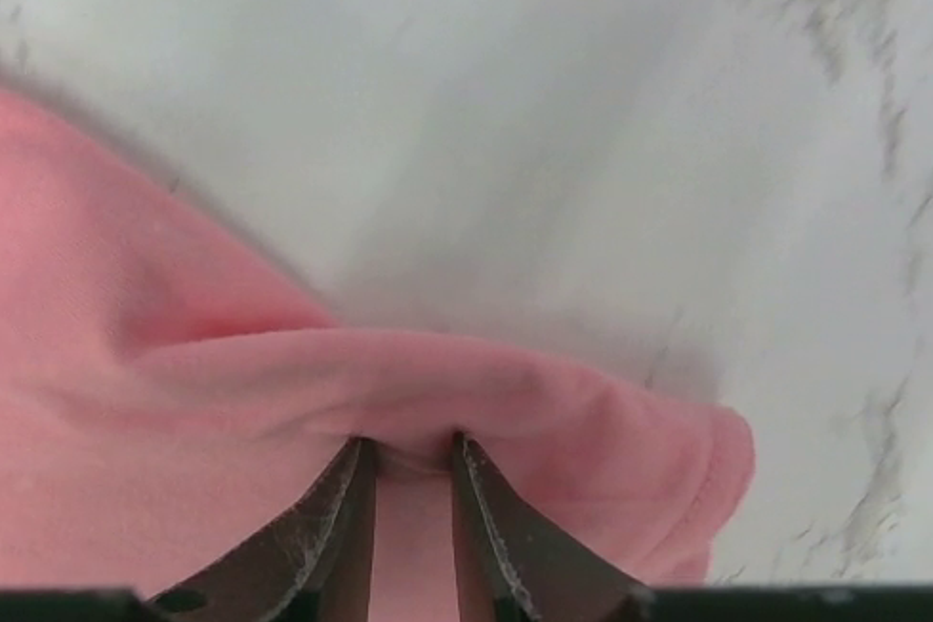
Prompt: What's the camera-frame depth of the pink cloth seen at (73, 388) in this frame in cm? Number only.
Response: 12.9

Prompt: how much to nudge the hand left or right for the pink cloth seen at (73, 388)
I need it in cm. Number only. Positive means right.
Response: -5.9

